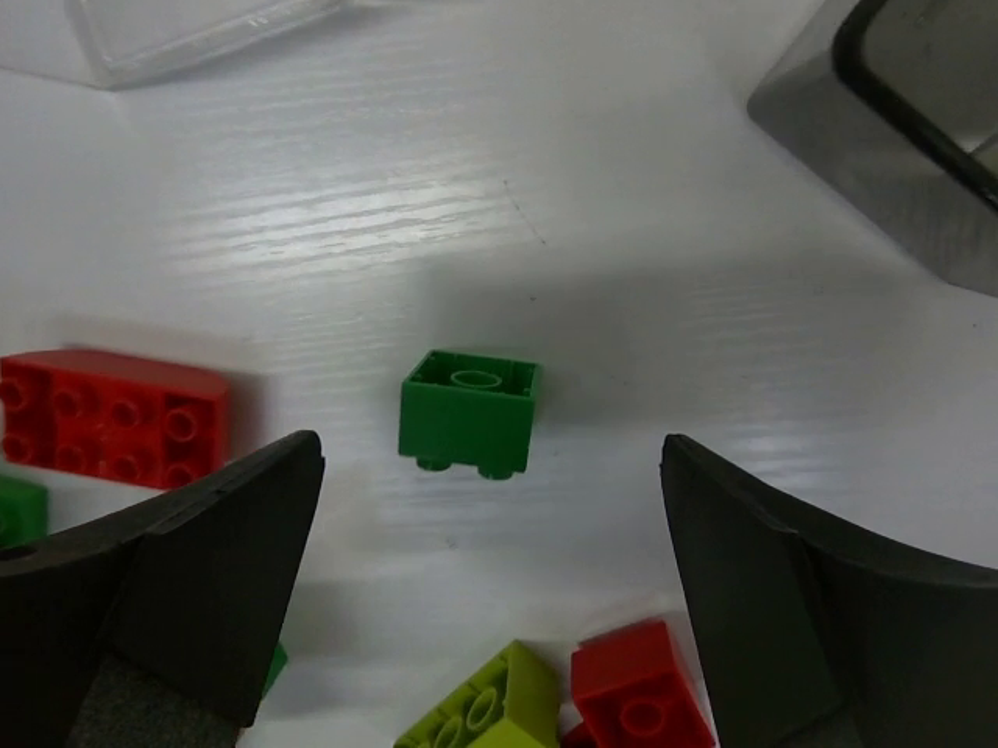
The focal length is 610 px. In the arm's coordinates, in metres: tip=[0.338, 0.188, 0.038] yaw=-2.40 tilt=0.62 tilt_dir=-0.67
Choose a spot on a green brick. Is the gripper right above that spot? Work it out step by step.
Green brick: at (470, 405)
Spot straight below the gripper: (488, 448)
Error right in the image ≈ -0.003 m
Error up in the image ≈ 0.011 m
Image right, in the arm's axes = (cos(yaw), sin(yaw)) = (cos(-2.40), sin(-2.40)) = (-0.737, -0.675)
Image up, in the arm's axes = (-sin(yaw), cos(yaw)) = (0.675, -0.737)
Move = error right · image right + error up · image up = -0.003 · (-0.737, -0.675) + 0.011 · (0.675, -0.737) = (0.010, -0.006) m
New position = tip + move = (0.338, 0.188) + (0.010, -0.006) = (0.348, 0.182) m
Length of the move = √(0.010² + (-0.006)²) = 0.012 m
Lined up (within 0.02 m)? 0.012 < 0.02, so yes
